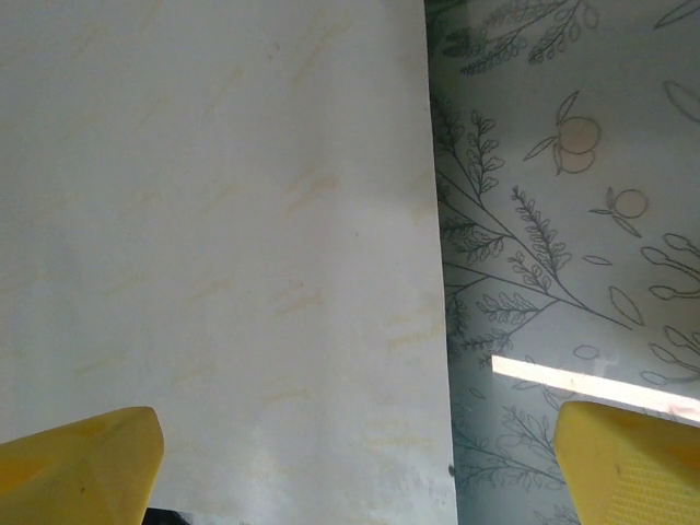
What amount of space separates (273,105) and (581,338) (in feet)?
0.43

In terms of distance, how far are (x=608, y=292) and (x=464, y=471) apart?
0.288 ft

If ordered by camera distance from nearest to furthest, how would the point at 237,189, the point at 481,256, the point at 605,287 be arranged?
1. the point at 605,287
2. the point at 481,256
3. the point at 237,189

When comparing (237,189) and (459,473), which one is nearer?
(459,473)

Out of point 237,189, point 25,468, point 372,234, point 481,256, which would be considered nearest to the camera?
point 25,468

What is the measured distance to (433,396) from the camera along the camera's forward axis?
14.6 cm

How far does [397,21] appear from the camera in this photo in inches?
4.88

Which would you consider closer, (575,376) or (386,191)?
(575,376)

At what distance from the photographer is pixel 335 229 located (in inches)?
6.20

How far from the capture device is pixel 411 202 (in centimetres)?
13.7

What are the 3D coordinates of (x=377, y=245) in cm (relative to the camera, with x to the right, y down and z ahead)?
(0.9, -0.6, 14.8)

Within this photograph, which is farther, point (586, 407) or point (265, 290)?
point (265, 290)

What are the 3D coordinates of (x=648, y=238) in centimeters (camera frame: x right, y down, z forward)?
(6.9, -0.5, 9.9)

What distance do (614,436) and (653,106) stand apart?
2.75 inches

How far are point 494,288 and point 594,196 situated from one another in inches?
1.49

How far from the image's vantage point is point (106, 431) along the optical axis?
7.7 cm

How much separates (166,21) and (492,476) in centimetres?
22.8

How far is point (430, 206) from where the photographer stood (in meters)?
0.13

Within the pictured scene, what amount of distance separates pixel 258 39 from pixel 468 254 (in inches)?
4.37

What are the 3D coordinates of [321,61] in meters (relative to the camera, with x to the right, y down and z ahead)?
(-0.011, -0.068, 0.145)

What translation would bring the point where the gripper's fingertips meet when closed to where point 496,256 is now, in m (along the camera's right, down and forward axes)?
(0.041, -0.037, 0.032)

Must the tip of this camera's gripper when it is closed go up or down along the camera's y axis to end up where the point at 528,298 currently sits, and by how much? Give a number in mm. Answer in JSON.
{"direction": "up", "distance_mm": 25}

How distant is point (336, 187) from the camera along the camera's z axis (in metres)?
0.15

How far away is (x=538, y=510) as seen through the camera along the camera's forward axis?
0.14m

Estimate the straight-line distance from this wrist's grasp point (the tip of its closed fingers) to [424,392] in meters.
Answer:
0.06

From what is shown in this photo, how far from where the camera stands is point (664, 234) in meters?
0.10

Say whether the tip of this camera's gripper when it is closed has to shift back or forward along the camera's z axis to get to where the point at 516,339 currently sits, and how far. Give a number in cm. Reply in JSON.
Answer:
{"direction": "forward", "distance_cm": 3.5}
